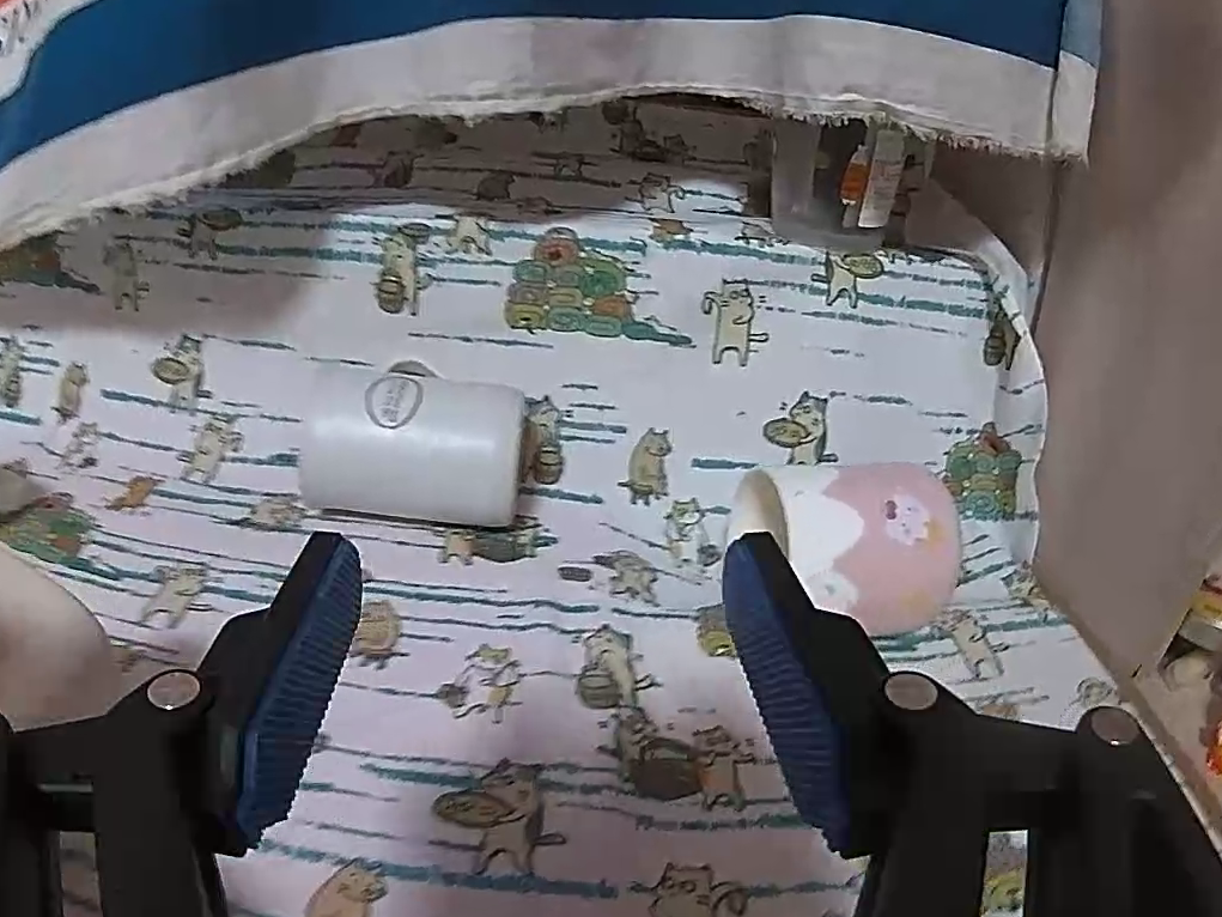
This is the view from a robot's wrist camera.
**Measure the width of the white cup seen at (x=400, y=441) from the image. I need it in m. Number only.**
0.11

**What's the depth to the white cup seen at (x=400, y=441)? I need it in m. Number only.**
0.36

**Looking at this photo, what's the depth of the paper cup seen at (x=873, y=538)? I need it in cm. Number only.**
27

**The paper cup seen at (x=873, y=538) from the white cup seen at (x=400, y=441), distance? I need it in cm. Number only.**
22

